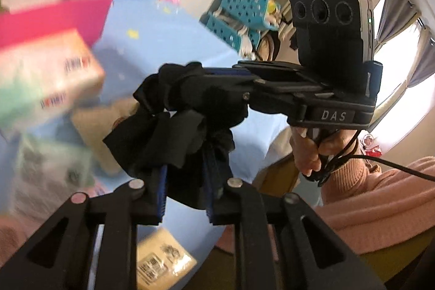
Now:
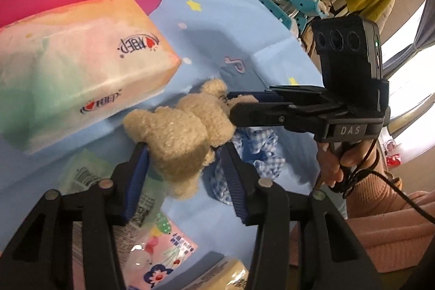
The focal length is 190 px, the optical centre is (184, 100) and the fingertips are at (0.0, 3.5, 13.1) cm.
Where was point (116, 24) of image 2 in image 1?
[63, 50]
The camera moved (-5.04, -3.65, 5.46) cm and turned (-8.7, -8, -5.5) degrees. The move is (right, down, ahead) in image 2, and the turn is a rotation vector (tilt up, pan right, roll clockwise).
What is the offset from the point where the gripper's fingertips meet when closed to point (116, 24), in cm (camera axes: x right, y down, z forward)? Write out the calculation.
Same point in image 1: (63, 50)
Lens distortion: too large to triangulate
Estimated depth ≈ 11.7 cm
Right of the camera ≈ -4.6 cm
Down from the camera ≈ -5.2 cm
Offset = (right, down, depth) − fingertips = (-4.6, -5.2, 11.7) − (0.0, 3.5, 13.1) = (-4.6, -8.7, -1.4) cm
If I closed now, would that point be between the fingertips? no
